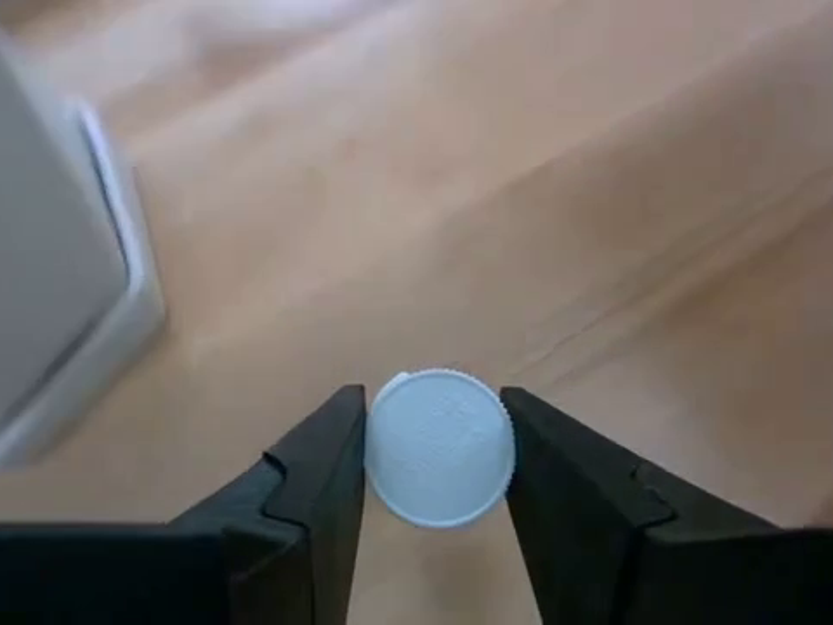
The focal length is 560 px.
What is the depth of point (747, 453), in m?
0.171
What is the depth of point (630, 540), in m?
0.059
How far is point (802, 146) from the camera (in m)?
0.197
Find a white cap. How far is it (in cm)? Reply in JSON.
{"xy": [439, 450], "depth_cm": 9.4}
